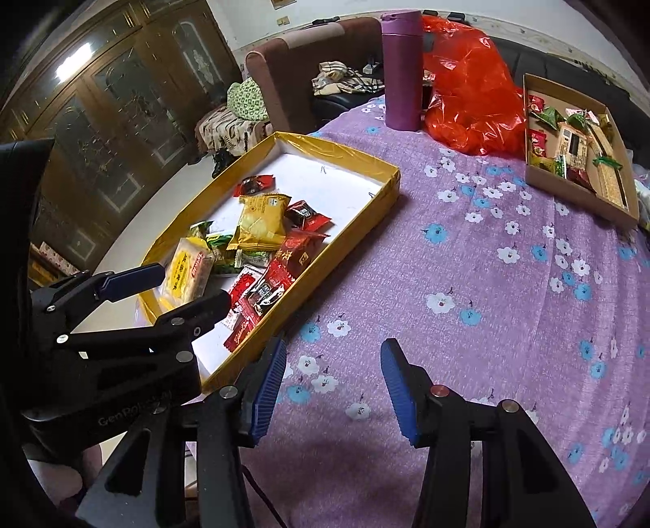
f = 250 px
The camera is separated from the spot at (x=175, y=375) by 0.072 metres.
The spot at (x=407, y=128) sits 0.347 metres from the camera.
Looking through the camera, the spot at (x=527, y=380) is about 0.156 metres away.
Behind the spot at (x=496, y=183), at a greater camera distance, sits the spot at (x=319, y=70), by 0.765 metres.
